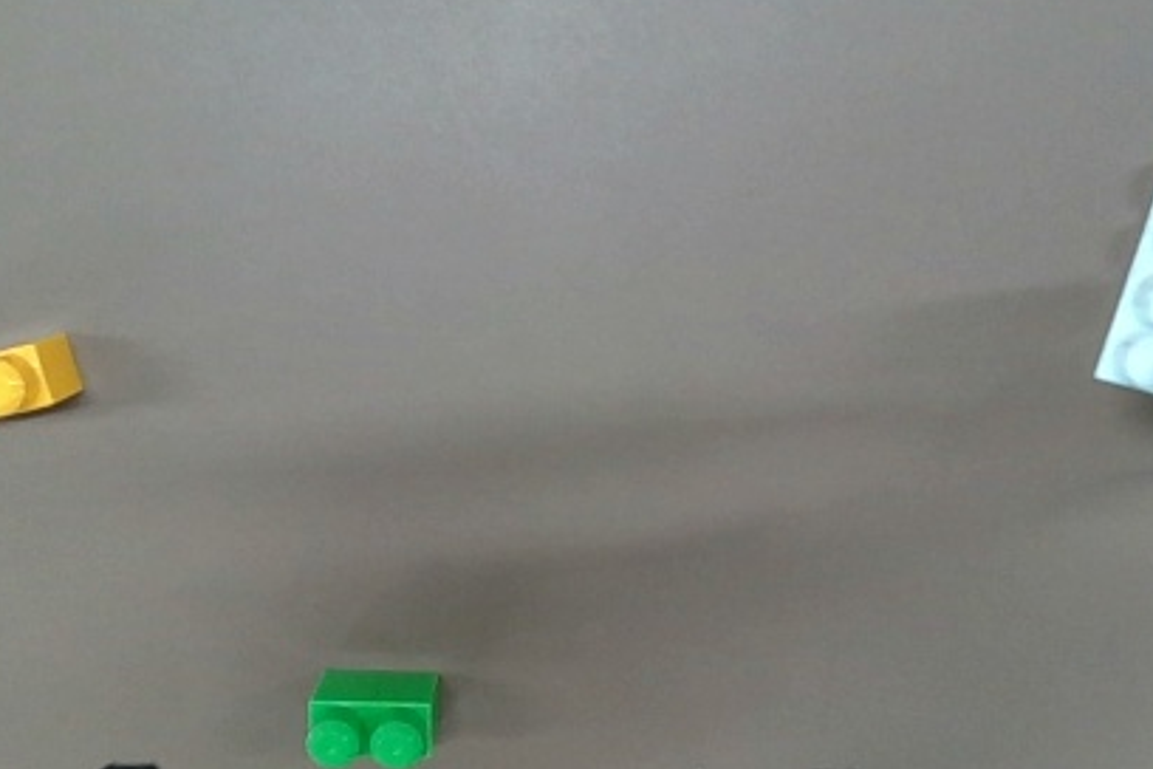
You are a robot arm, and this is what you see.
<question>Approaching the green brick located at (377,713) to sweep it over to the yellow block located at (21,380): come at it from the left or right, in camera terms?</question>
<answer>right</answer>
<question>Was the camera aimed too far right to have the yellow block located at (21,380) centred?</question>
<answer>yes</answer>
<question>To set a cup down right next to the green brick located at (377,713), which side of the image should it go on, right or left?</question>
<answer>left</answer>
